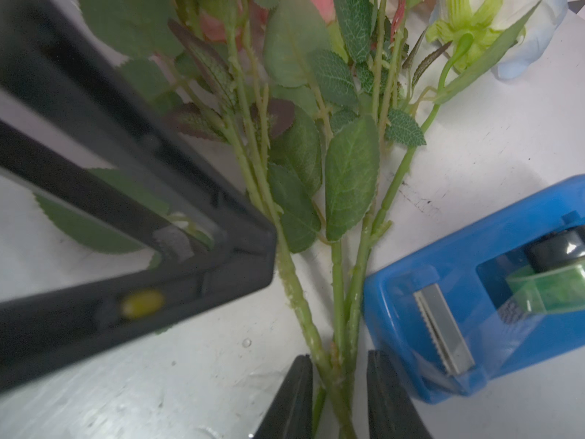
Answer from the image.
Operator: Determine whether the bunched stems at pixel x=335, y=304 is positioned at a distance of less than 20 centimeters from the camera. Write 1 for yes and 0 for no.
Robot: 1
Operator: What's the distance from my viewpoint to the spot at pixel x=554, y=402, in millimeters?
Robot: Roughly 104 millimeters.
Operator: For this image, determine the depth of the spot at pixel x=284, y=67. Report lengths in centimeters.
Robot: 12.9 centimeters from the camera.
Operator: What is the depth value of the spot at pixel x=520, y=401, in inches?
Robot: That's 4.1 inches.
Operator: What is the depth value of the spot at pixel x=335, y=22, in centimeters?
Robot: About 13.2 centimeters.
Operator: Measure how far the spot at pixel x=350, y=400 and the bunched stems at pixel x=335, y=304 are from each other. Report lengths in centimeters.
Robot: It comes to 3.2 centimeters.
